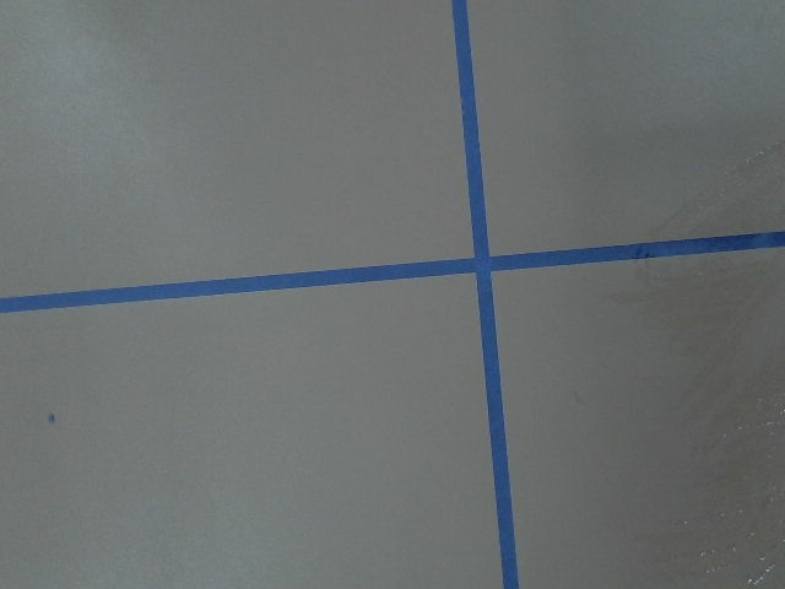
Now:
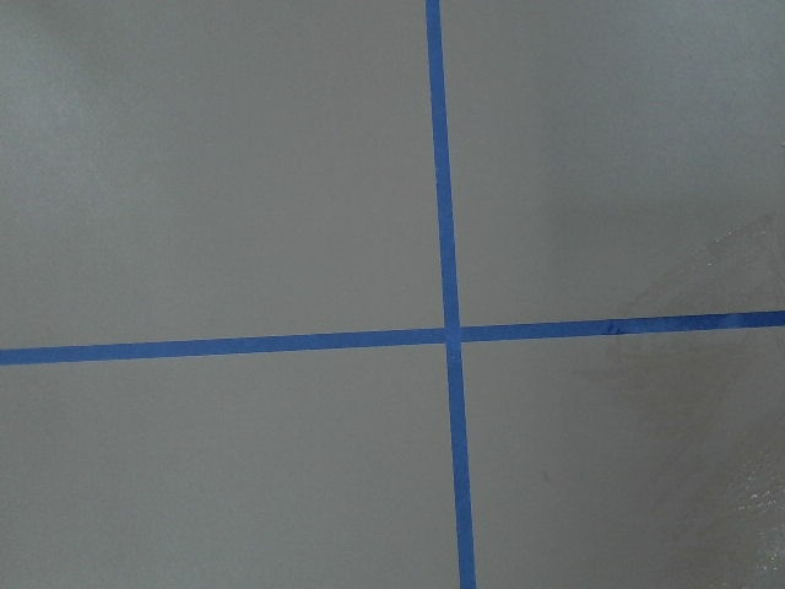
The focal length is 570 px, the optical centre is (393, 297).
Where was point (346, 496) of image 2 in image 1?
[385, 420]
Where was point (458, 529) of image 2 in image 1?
[492, 449]
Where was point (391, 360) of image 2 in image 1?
[423, 290]
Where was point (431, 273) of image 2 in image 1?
[459, 204]
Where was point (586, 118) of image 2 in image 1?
[613, 41]
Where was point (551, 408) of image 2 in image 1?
[581, 332]
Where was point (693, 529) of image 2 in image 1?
[722, 444]
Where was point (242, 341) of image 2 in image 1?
[279, 278]
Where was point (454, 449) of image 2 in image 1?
[487, 374]
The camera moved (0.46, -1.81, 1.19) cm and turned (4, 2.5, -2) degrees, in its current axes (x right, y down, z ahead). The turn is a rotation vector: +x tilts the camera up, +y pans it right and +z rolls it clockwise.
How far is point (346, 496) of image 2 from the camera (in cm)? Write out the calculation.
Match in image 1: (385, 420)
Lens distortion: small
Without the rotation = (385, 420) rotated by (-4, -2.5, 2) degrees = (355, 462)
Shift in y = 462 − 496 = -34 px
Pixels from centre = 462 − 297 = 165 px
Depth = (focal length × move down − pixels from centre × move ahead) / shift = (570 × (-1.81) − 165 × 1.19) / (-34) = (-1031.7 − 196.35) / (-34) = -1228.05 / (-34) = 36.1 cm
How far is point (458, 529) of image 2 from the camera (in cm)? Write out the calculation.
Match in image 1: (492, 449)
Lens distortion: small
Without the rotation = (492, 449) rotated by (-4, -2.5, 2) degrees = (462, 494)
Shift in y = 494 − 529 = -35 px
Pixels from centre = 494 − 297 = 197 px
Depth = (focal length × move down − pixels from centre × move ahead) / shift = (570 × (-1.81) − 197 × 1.19) / (-35) = (-1031.7 − 234.43) / (-35) = -1266.13 / (-35) = 36.2 cm
